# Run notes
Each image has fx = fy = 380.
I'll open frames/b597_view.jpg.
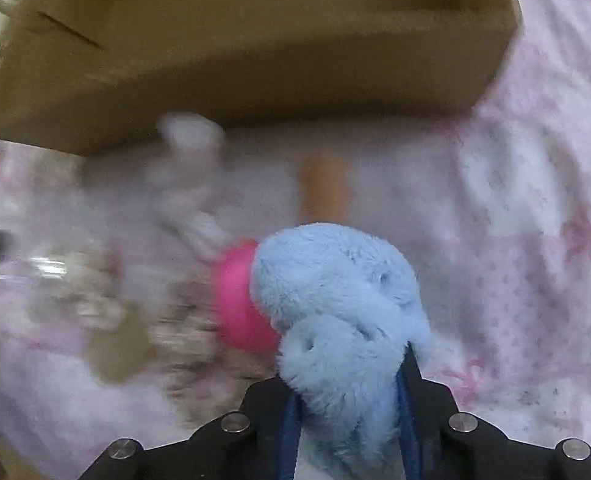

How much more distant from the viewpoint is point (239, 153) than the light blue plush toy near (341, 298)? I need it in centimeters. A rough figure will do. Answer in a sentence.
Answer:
The extra depth of point (239, 153) over the light blue plush toy near (341, 298) is 9 centimeters.
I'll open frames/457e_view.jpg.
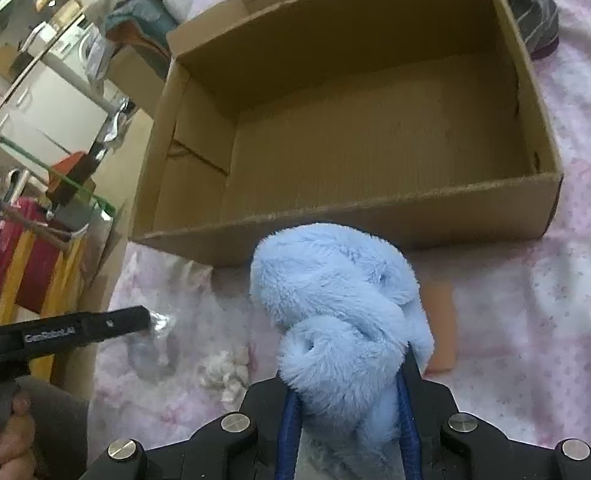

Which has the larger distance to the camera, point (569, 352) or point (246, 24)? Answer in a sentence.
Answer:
Measured from the camera, the farther of point (569, 352) and point (246, 24) is point (246, 24).
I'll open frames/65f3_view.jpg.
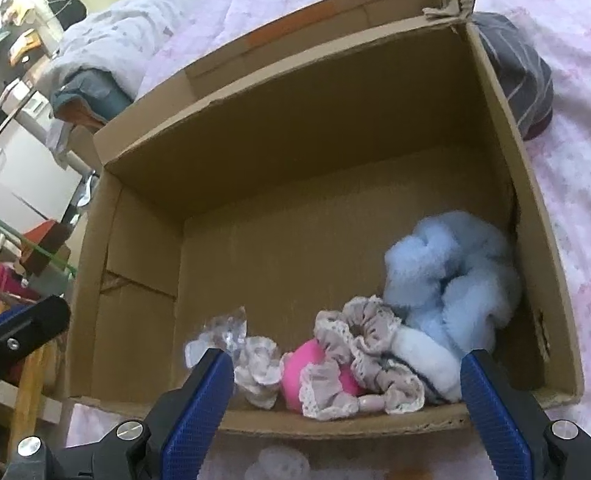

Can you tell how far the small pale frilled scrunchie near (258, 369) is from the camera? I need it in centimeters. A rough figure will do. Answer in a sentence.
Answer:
In camera coordinates, the small pale frilled scrunchie near (258, 369) has a depth of 22 centimeters.
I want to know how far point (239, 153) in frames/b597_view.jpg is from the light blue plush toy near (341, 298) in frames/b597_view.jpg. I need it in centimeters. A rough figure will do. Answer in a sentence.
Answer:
The segment joining point (239, 153) in frames/b597_view.jpg and the light blue plush toy near (341, 298) in frames/b597_view.jpg has a length of 12 centimeters.
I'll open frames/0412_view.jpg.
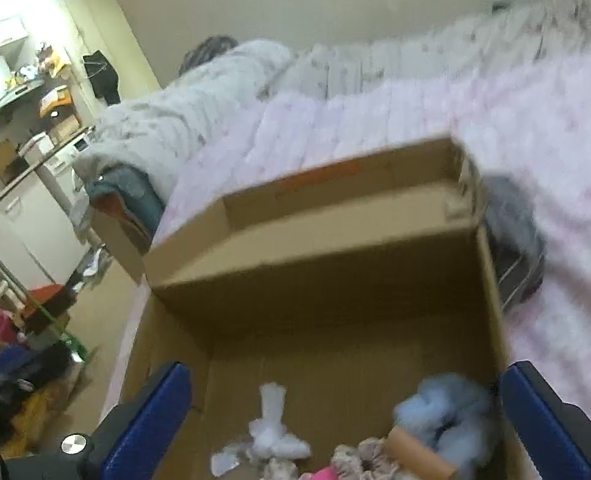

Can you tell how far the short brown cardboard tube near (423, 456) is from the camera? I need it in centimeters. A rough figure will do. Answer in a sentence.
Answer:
The camera sees the short brown cardboard tube near (423, 456) at a depth of 19 centimeters.
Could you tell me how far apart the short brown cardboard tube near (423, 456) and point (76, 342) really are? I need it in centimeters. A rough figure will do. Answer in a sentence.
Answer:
Going straight from the short brown cardboard tube near (423, 456) to point (76, 342) covers 177 centimeters.
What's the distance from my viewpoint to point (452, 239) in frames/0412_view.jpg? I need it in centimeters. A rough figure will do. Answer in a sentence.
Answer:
The camera is separated from point (452, 239) in frames/0412_view.jpg by 23 centimeters.
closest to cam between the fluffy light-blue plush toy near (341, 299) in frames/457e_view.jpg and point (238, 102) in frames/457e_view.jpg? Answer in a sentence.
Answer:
In the comparison between the fluffy light-blue plush toy near (341, 299) in frames/457e_view.jpg and point (238, 102) in frames/457e_view.jpg, the closer to the camera is the fluffy light-blue plush toy near (341, 299) in frames/457e_view.jpg.
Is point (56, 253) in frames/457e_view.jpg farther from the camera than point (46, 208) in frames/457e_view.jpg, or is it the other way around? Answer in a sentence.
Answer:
Between point (56, 253) in frames/457e_view.jpg and point (46, 208) in frames/457e_view.jpg, the greater distance from the camera belongs to point (46, 208) in frames/457e_view.jpg.
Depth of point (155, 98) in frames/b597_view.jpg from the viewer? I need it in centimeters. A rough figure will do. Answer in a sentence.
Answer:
By my estimate, point (155, 98) in frames/b597_view.jpg is 16 centimeters from the camera.
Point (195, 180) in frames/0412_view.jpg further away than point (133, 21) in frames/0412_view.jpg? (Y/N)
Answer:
N
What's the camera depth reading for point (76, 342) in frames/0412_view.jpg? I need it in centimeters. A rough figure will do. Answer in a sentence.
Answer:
The camera is separated from point (76, 342) in frames/0412_view.jpg by 151 centimeters.
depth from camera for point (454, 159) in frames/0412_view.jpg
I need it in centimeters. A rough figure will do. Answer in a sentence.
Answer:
The distance from the camera to point (454, 159) in frames/0412_view.jpg is 36 centimeters.
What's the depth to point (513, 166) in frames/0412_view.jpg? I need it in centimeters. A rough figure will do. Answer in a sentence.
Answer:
The image puts point (513, 166) in frames/0412_view.jpg at a depth of 43 centimeters.
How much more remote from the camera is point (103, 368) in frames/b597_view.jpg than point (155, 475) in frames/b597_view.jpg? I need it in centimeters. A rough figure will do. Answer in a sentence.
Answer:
Behind point (155, 475) in frames/b597_view.jpg, at a greater camera distance, sits point (103, 368) in frames/b597_view.jpg, by 12 centimeters.
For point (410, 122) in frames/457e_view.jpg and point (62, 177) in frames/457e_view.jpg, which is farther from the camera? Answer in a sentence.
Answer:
Of the pair point (410, 122) in frames/457e_view.jpg and point (62, 177) in frames/457e_view.jpg, the one farther out is point (62, 177) in frames/457e_view.jpg.
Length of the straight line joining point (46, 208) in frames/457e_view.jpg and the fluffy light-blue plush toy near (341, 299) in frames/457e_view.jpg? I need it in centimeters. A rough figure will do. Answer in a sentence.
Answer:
A string stretched from point (46, 208) in frames/457e_view.jpg to the fluffy light-blue plush toy near (341, 299) in frames/457e_view.jpg would measure 227 centimeters.
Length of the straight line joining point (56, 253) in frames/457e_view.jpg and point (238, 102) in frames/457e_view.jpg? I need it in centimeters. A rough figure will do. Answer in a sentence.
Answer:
Point (56, 253) in frames/457e_view.jpg and point (238, 102) in frames/457e_view.jpg are 157 centimeters apart.
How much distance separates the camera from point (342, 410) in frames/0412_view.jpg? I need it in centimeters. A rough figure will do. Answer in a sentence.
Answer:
The image puts point (342, 410) in frames/0412_view.jpg at a depth of 28 centimeters.
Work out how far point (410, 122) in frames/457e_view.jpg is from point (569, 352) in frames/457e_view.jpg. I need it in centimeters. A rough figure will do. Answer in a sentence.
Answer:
The distance separating point (410, 122) in frames/457e_view.jpg and point (569, 352) in frames/457e_view.jpg is roughly 21 centimeters.
